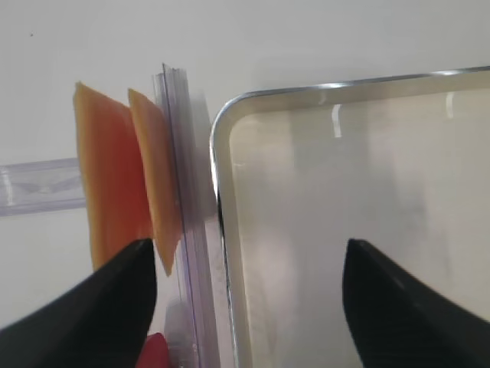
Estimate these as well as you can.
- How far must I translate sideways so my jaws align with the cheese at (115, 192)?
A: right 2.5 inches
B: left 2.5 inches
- B
